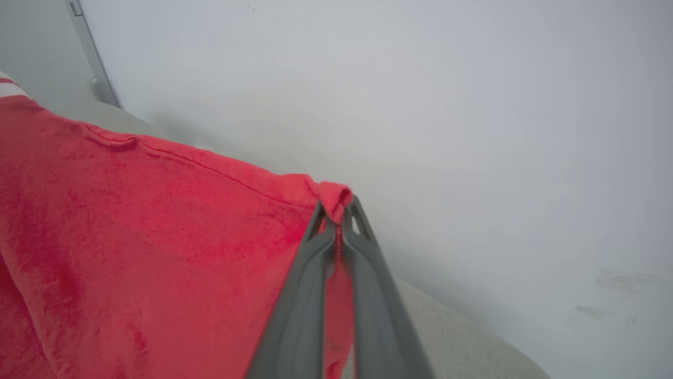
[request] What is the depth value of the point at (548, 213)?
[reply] 0.371 m
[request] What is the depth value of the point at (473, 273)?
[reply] 0.501 m
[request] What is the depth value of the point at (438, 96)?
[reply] 0.362 m
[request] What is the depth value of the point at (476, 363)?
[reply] 0.352 m
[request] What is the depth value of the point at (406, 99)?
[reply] 0.386 m
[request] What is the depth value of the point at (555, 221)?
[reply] 0.372 m
